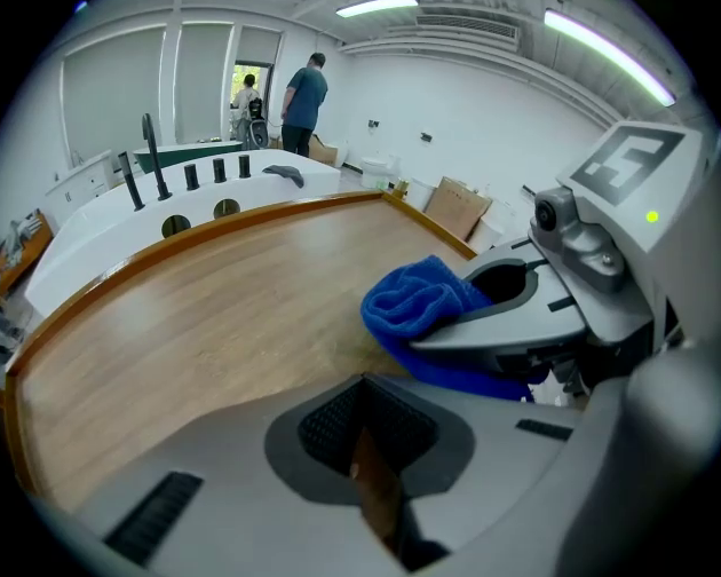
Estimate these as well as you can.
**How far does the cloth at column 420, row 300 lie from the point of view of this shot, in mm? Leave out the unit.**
104

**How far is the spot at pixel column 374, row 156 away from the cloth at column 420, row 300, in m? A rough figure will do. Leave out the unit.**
3.77

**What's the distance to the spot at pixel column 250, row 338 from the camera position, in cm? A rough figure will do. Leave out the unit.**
11

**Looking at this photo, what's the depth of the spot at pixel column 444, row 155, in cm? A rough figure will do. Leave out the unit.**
223

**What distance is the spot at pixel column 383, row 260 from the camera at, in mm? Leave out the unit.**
195

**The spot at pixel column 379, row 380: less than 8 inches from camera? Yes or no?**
yes

